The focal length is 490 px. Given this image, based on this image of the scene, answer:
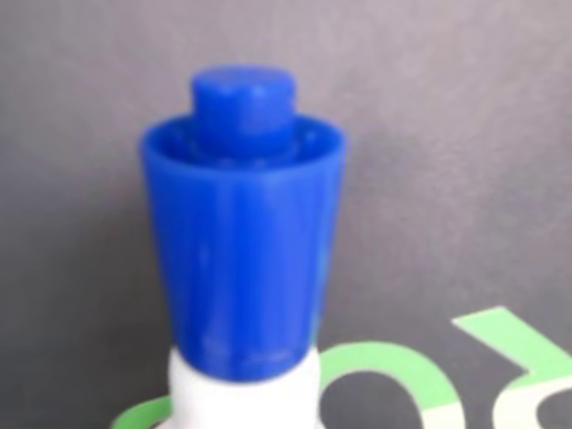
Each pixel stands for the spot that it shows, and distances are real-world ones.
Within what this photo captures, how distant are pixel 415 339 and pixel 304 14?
66mm

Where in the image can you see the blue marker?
(241, 252)

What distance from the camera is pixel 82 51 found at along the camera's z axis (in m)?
0.085

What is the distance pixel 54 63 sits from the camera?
0.086 metres

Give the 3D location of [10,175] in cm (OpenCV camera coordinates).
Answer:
(-5.5, -0.8, 9.4)

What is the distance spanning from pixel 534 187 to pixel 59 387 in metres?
0.107

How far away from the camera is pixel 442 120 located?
0.087 m

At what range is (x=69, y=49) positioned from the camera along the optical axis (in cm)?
8.5

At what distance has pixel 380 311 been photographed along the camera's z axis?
0.328ft

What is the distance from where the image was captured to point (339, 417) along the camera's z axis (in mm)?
108

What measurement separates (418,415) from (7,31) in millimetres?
111

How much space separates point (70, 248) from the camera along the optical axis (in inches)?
3.88

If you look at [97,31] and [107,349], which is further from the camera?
[107,349]

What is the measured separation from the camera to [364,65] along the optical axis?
0.278 feet

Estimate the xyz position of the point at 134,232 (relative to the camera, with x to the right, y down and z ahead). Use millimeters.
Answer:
(-31, 4, 97)

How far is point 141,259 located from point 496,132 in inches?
2.81
